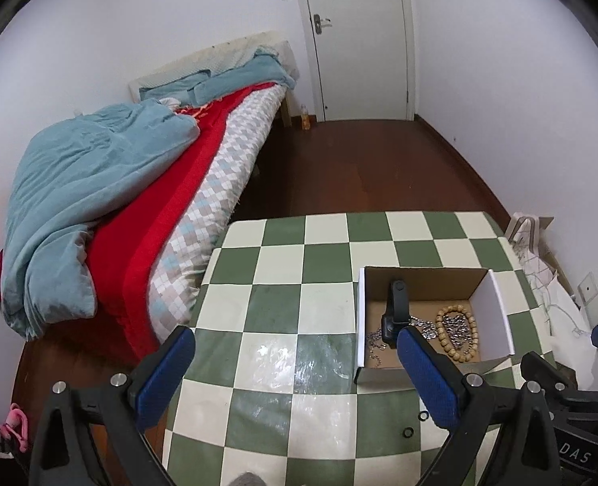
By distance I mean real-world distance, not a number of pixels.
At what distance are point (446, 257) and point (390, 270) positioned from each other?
156 mm

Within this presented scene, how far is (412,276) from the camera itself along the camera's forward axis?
10.89 inches

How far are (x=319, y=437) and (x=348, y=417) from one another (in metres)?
0.040

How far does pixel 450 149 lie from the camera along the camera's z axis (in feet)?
4.697

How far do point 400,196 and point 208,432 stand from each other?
49.42 inches

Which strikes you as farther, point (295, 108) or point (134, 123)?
point (295, 108)

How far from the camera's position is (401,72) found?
1640 millimetres

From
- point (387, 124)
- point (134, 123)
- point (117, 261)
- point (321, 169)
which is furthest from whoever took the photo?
point (387, 124)

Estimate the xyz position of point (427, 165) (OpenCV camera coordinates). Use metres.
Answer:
(0.831, -0.510, 1.389)

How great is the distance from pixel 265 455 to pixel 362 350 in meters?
0.167

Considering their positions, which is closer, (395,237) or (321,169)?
(395,237)

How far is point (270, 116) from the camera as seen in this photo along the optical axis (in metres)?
1.116

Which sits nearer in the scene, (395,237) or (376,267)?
(376,267)

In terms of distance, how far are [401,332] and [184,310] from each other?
362 mm

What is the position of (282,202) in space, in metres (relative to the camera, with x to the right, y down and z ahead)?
(-0.086, -0.212, 1.265)

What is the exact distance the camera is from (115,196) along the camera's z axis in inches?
18.71

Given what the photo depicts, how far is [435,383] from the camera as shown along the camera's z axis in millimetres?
68

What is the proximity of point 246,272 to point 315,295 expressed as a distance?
120mm

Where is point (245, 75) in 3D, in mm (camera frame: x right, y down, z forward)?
(-385, -1240, 1483)

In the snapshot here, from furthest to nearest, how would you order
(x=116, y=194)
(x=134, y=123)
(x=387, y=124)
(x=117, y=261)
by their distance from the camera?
(x=387, y=124) → (x=134, y=123) → (x=116, y=194) → (x=117, y=261)

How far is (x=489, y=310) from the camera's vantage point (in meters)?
0.234

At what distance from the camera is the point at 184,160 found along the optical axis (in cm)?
65.3

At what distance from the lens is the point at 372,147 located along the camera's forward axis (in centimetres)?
161.3
